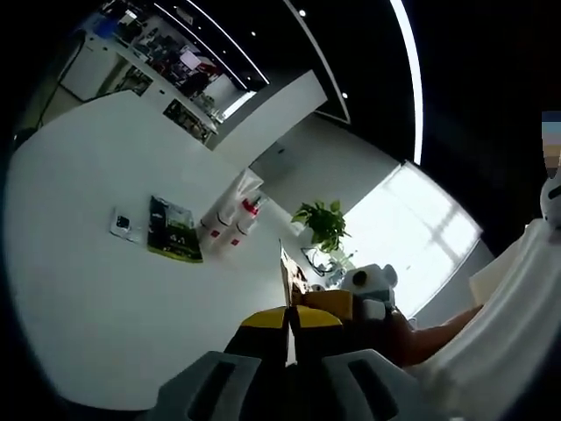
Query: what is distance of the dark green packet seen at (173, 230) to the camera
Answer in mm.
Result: approx. 306 millimetres
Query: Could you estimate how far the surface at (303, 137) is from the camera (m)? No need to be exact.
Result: approx. 3.38 metres
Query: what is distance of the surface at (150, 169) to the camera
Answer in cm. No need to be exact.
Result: approx. 35 centimetres
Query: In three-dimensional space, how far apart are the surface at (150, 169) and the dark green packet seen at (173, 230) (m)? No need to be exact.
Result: approx. 0.20 metres
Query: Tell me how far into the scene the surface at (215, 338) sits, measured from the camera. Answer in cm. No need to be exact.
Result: approx. 22 centimetres
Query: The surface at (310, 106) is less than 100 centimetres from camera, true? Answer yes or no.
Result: no
